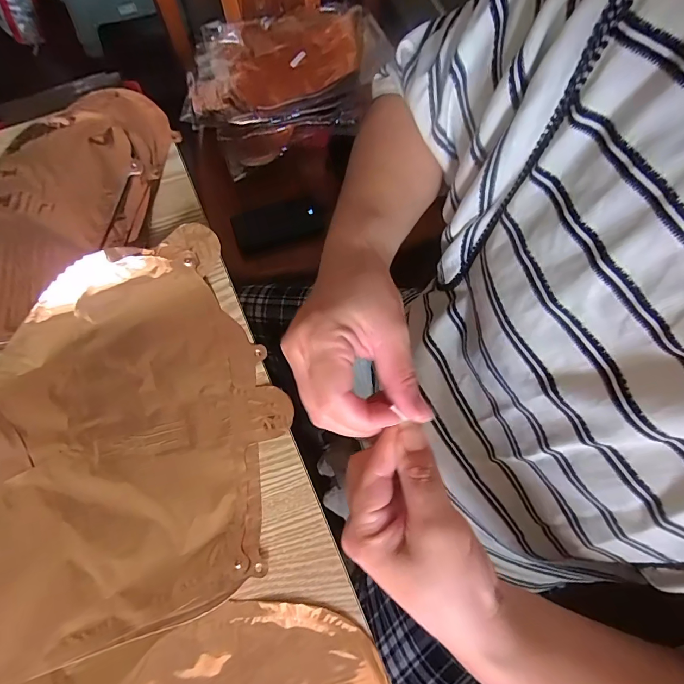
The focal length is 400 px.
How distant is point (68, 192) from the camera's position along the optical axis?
35.7 cm

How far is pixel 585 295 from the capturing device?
0.22 m

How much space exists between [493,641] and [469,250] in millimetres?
251

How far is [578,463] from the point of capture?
0.24 meters

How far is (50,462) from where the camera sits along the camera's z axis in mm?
272

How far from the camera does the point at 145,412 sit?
0.29 meters

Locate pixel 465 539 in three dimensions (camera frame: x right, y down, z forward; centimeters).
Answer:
(6.1, 9.8, 19.5)

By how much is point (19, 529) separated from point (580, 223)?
0.40 metres

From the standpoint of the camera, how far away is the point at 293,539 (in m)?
0.27

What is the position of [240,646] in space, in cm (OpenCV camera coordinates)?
(-6.6, 19.9, 24.0)

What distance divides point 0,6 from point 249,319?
170.7cm

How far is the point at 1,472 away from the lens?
26.7 centimetres

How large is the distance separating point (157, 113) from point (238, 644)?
0.45 metres

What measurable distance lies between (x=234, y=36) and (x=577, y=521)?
2.985 feet

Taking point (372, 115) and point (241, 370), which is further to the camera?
point (372, 115)

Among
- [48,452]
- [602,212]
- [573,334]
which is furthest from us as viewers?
[48,452]

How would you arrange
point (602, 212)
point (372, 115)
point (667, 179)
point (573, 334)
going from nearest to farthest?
point (667, 179), point (602, 212), point (573, 334), point (372, 115)

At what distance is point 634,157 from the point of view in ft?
0.65

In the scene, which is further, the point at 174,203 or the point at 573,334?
the point at 174,203

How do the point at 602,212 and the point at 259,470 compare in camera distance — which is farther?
the point at 259,470

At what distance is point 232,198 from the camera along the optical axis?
72.5 cm

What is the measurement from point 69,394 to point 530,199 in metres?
0.34

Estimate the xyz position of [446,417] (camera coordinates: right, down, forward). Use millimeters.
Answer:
(90, 68, 355)
